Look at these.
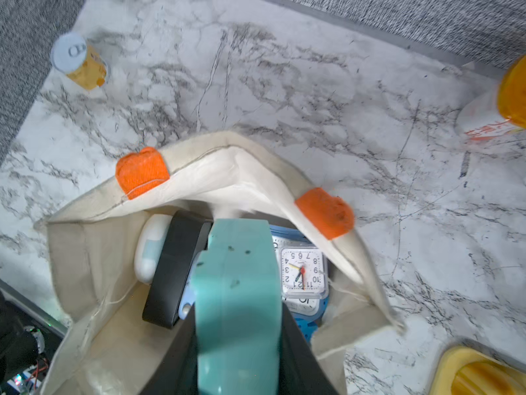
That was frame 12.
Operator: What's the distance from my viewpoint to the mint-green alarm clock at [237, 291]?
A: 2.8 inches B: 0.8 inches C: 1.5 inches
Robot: A
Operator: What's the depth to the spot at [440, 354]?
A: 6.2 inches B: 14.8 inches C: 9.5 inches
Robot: B
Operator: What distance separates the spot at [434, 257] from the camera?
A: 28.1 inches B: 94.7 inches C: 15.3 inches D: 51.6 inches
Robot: C
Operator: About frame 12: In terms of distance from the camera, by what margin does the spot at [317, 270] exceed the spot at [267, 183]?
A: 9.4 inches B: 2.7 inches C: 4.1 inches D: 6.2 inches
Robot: C
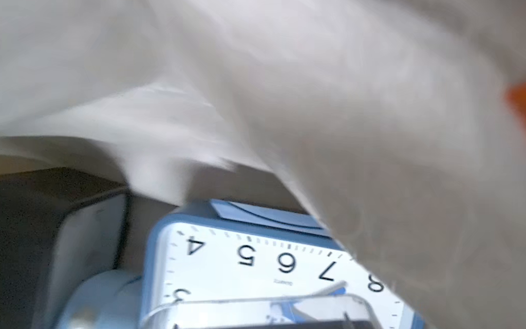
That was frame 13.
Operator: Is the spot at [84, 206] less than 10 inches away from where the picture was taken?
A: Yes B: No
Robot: A
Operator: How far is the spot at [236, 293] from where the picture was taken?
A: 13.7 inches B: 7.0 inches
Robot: B
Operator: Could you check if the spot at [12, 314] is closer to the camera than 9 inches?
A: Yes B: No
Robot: A
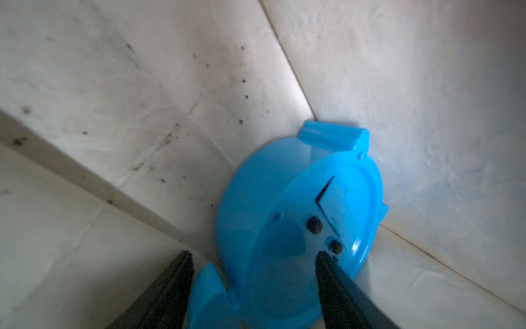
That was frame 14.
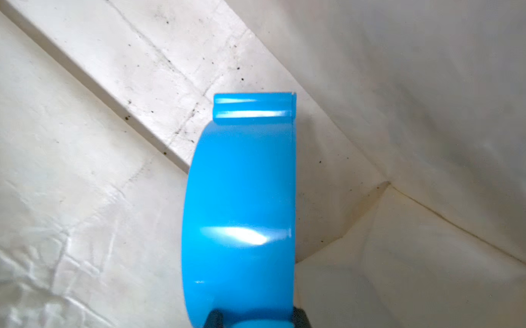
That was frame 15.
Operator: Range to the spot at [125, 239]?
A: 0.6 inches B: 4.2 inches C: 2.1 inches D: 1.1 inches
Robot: B
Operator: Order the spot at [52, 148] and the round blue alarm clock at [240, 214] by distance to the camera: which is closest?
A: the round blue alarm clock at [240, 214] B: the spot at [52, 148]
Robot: A
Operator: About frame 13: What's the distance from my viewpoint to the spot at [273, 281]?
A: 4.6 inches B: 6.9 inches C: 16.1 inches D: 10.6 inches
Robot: B
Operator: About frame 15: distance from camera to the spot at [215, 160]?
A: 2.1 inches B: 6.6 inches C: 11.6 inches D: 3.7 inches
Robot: D
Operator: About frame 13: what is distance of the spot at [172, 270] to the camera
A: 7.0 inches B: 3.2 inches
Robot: A
